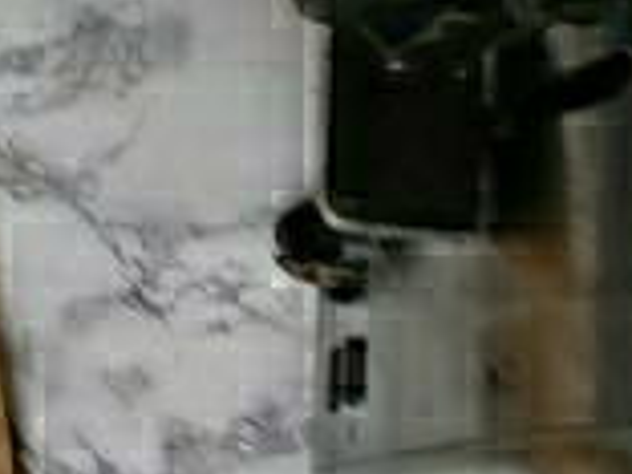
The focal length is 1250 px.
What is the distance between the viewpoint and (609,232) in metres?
0.190

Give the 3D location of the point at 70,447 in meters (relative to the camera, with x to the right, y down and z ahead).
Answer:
(-0.065, 0.056, 0.325)

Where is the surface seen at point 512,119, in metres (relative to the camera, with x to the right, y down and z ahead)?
(0.031, -0.019, 0.205)

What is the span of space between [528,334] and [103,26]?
0.195 m

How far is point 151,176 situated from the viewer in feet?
1.138

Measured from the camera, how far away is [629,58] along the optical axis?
0.186m

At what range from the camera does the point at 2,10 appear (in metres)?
0.348

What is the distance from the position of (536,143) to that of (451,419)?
0.054m

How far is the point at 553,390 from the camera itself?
194mm

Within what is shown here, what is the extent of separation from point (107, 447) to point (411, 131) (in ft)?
0.524

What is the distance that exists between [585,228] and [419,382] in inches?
2.41

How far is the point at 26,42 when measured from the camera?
34.7 cm

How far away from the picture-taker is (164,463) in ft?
1.083

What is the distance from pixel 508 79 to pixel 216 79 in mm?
165

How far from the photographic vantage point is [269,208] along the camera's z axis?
0.353m

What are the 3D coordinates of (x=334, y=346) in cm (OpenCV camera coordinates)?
(0.4, 2.6, 30.2)

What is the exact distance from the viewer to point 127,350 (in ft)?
1.097

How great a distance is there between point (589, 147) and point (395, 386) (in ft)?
0.270
